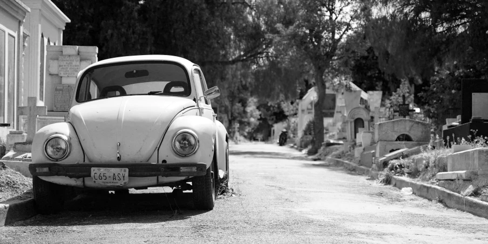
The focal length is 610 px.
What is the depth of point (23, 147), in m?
10.227
